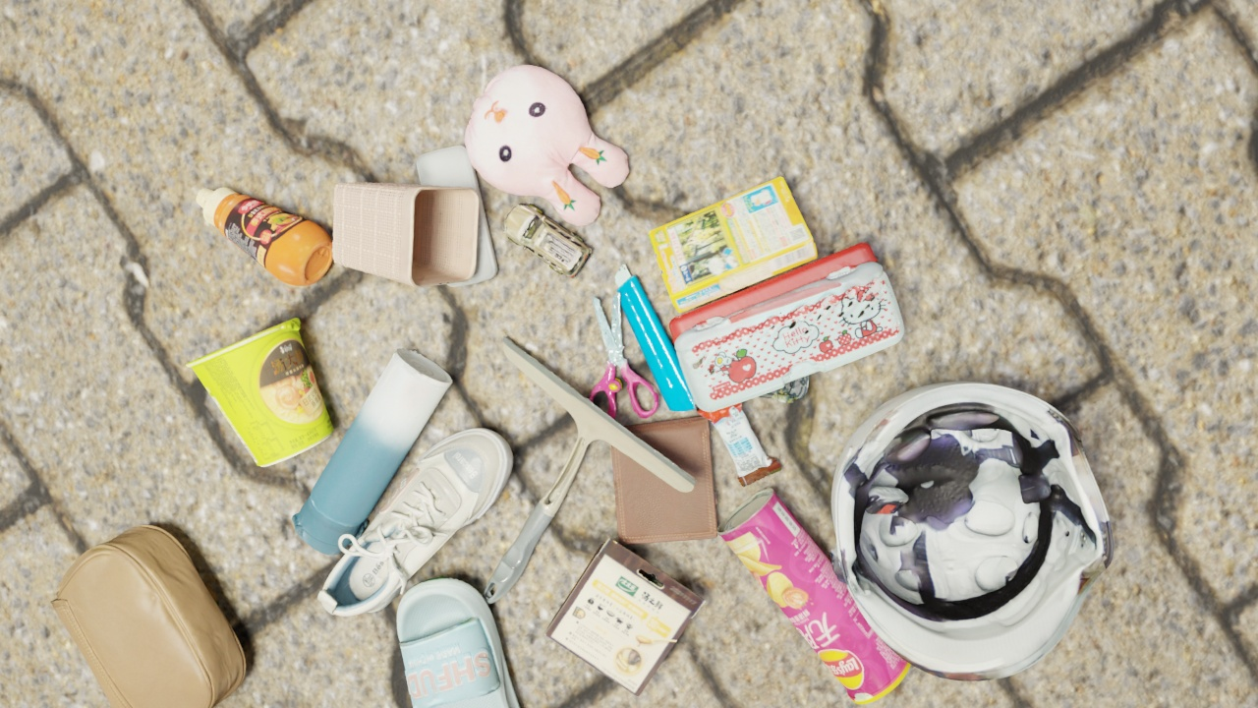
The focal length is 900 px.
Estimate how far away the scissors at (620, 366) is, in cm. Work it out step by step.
Edge pixels: (594, 297), (645, 418)
Actual size across the line of sight ≈ 13.0 cm
Size in pixels = √((645 − 594)² + (418 − 297)²) = 131 px
Depth = focal length × actual size ÷ size in pixels = 900 × 13.0 ÷ 131 = 89.3 cm
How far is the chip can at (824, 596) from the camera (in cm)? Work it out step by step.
Edge pixels: (742, 507), (891, 691)
Actual size across the line of sight ≈ 22.9 cm
Size in pixels = √((891 − 742)² + (691 − 507)²) = 237 px
Depth = focal length × actual size ÷ size in pixels = 900 × 22.9 ÷ 237 = 87.0 cm
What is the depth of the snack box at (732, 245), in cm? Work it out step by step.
Edge pixels: (662, 275), (803, 217)
Actual size across the line of sight ≈ 14.3 cm
Size in pixels = √((803 − 662)² + (275 − 217)²) = 152 px
Depth = focal length × actual size ÷ size in pixels = 900 × 14.3 ÷ 152 = 84.7 cm
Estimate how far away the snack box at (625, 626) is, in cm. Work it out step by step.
Edge pixels: (656, 567), (590, 665)
Actual size across the line of sight ≈ 11.8 cm
Size in pixels = √((656 − 590)² + (665 − 567)²) = 118 px
Depth = focal length × actual size ÷ size in pixels = 900 × 11.8 ÷ 118 = 90.0 cm
